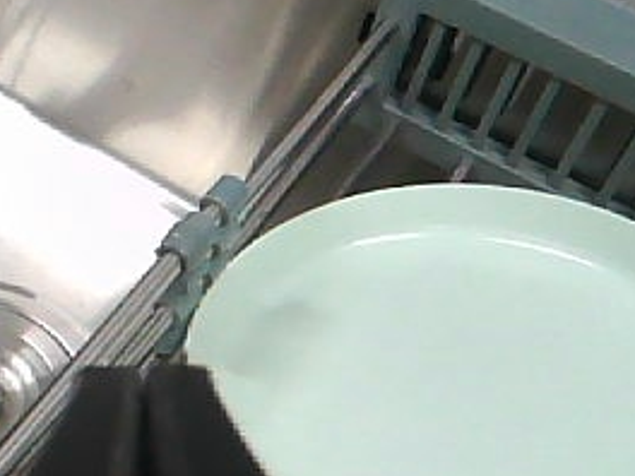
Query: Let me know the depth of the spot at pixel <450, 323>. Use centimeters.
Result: 43.8 centimeters
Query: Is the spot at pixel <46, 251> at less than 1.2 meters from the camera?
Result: yes
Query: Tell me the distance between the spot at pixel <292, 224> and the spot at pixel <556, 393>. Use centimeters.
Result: 10.8 centimeters
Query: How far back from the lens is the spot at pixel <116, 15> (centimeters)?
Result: 58.2 centimeters
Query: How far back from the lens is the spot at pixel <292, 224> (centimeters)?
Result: 44.6 centimeters
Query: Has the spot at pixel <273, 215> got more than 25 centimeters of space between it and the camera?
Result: yes
